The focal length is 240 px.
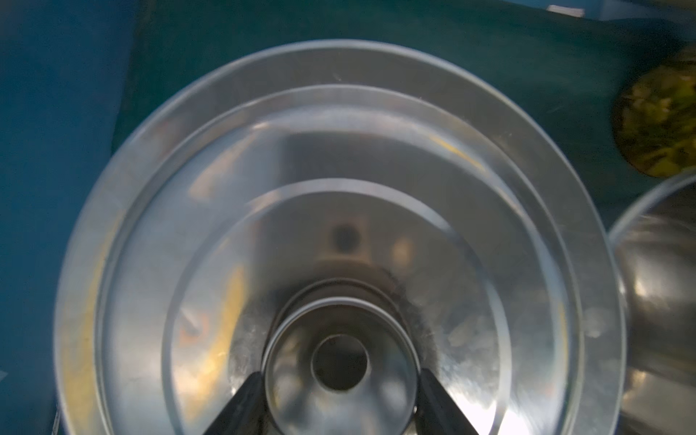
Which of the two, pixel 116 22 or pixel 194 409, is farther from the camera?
pixel 116 22

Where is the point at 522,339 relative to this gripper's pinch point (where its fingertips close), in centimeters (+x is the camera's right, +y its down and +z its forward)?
(9.2, 0.3, 3.0)

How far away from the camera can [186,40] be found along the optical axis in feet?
1.043

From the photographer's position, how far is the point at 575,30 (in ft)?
1.130

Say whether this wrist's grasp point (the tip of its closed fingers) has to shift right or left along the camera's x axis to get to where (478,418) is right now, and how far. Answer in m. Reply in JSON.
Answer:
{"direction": "right", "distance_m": 0.064}

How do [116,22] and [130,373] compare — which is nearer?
[130,373]

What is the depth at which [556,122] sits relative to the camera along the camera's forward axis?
13.19 inches

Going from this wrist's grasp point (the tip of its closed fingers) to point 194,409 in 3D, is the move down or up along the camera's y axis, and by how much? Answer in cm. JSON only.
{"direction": "down", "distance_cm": 3.1}

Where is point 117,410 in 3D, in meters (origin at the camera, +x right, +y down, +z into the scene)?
(-0.102, 0.076, 0.109)

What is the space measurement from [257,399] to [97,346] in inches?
3.71

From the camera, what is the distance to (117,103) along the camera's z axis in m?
0.312

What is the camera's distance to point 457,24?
0.337 meters

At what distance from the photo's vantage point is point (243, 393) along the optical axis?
78 mm

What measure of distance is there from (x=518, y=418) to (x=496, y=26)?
43.5 centimetres

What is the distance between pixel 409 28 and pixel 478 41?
0.324ft

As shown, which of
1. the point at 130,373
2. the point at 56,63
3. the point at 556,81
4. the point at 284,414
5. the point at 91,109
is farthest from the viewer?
the point at 556,81

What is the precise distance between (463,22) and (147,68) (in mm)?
427

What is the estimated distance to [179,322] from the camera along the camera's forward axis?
12.5 cm

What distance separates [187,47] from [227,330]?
1.189ft

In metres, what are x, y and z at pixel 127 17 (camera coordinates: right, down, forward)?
(-0.281, -0.255, 0.314)

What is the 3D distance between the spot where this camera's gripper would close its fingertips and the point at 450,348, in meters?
0.063

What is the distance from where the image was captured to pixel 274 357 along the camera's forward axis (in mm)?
91

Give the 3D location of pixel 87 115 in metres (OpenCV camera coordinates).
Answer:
(-0.315, -0.130, 0.297)

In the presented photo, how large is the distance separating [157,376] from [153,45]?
0.386 m

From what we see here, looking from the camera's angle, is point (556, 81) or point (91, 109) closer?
point (91, 109)

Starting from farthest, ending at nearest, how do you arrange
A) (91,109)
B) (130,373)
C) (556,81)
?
(556,81), (91,109), (130,373)

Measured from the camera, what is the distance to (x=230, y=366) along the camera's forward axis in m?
0.122
